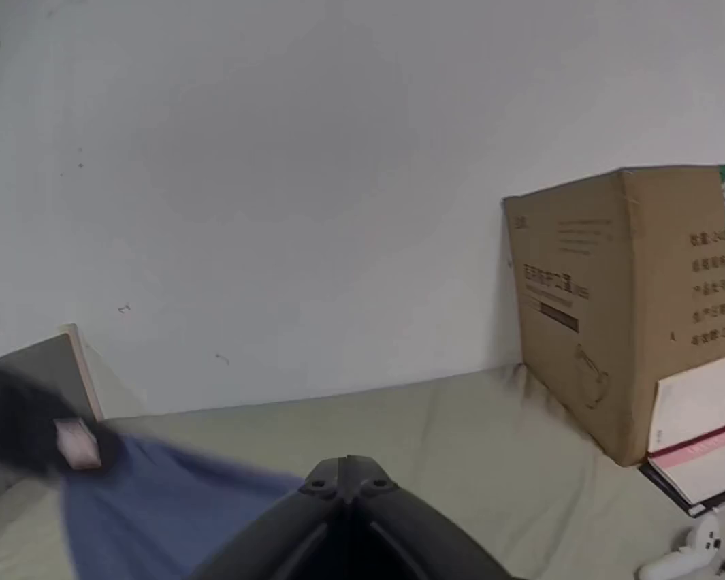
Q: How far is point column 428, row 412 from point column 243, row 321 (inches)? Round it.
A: 24
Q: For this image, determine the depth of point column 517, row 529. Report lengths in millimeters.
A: 464
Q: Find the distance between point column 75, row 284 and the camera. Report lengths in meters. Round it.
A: 1.16
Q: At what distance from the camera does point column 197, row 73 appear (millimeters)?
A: 1051
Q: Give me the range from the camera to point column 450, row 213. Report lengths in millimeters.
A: 1086
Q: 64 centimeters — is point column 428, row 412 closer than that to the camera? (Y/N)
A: N
